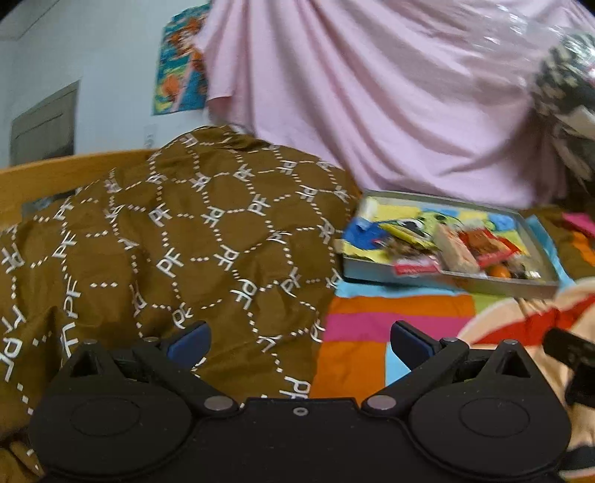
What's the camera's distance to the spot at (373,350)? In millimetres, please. 289
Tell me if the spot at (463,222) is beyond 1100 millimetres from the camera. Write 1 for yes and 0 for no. 0
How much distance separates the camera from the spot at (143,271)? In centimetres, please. 25.3
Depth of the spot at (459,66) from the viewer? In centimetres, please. 48.1
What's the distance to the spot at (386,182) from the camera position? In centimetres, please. 58.0
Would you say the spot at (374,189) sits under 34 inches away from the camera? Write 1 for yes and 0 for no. 1
